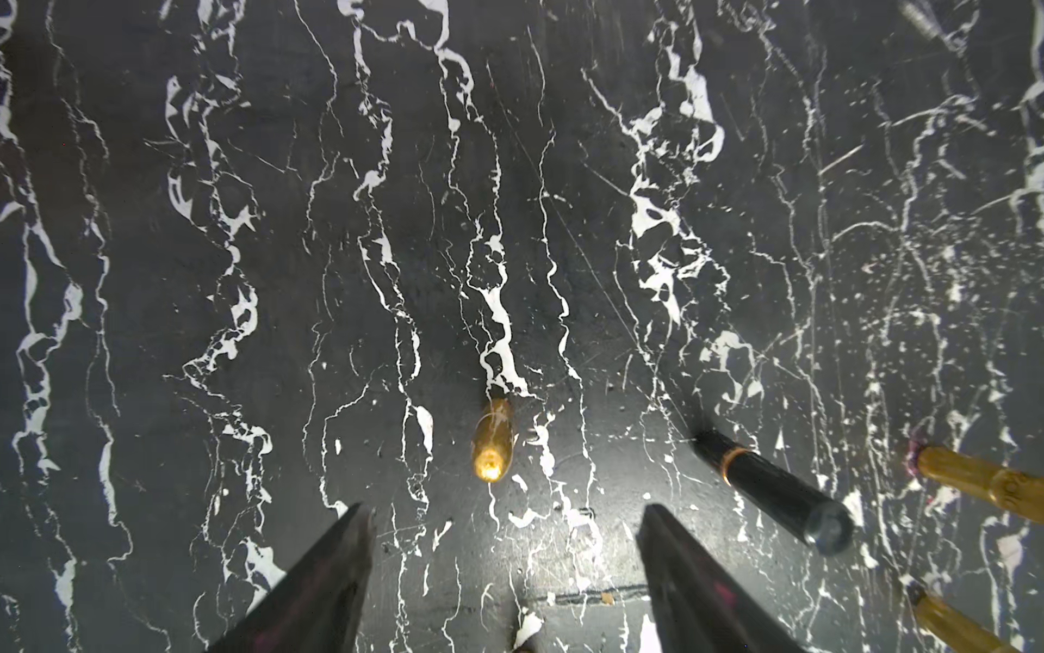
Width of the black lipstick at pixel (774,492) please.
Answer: Looks like 0.7in.
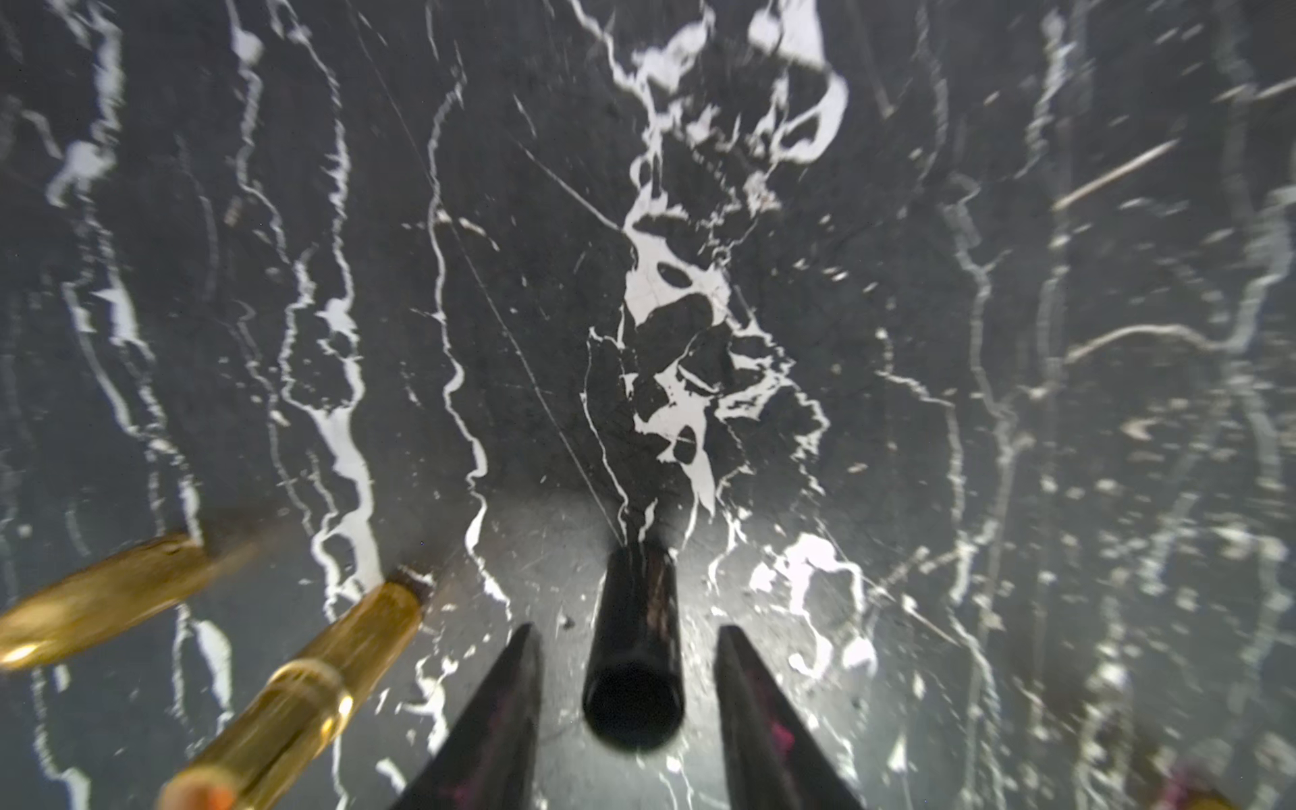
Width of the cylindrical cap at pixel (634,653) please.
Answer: Looks like 0.7in.
